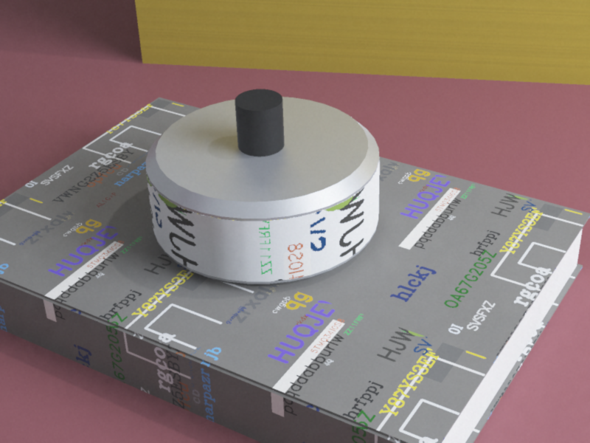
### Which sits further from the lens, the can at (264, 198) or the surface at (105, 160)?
surface at (105, 160)

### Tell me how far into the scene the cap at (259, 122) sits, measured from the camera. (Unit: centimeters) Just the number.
35.4

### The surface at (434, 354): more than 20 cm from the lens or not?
yes

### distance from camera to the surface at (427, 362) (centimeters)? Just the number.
32.1

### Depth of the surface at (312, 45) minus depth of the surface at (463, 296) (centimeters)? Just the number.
20.1

